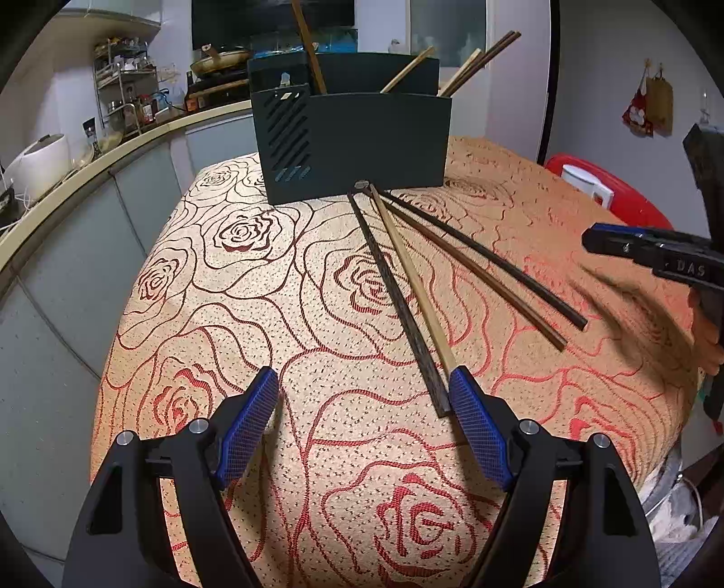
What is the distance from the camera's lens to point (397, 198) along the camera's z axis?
27.4 centimetres

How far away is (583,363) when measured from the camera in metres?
0.132

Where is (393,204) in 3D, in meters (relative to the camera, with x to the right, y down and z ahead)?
(0.033, -0.099, 0.275)

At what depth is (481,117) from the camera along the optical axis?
81.6cm

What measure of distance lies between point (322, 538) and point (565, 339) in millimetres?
171

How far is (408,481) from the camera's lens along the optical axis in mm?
99

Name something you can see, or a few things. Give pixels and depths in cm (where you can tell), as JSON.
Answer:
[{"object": "dark chopstick", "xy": [398, 308], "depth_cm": 16.9}, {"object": "white jug", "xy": [588, 181]}, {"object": "rose-patterned tablecloth", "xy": [254, 317], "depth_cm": 16.6}, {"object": "dark utensil holder", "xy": [353, 140], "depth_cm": 25.3}, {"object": "pale chopstick", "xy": [407, 272], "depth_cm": 19.3}, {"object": "black chopstick", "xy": [495, 258], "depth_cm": 20.1}]

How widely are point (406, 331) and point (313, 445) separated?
80mm

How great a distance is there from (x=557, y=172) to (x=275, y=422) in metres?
1.044

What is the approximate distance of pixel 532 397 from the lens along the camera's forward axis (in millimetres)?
122

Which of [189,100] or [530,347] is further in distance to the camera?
[189,100]

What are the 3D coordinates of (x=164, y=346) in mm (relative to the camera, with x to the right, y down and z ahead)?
(-129, 30, 148)

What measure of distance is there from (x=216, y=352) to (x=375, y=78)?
310 millimetres

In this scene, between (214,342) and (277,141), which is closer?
(214,342)

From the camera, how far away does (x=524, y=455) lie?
2.39 inches

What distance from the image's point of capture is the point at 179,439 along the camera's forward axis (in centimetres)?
6.3

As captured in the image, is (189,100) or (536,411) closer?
(536,411)

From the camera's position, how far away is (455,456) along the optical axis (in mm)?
105
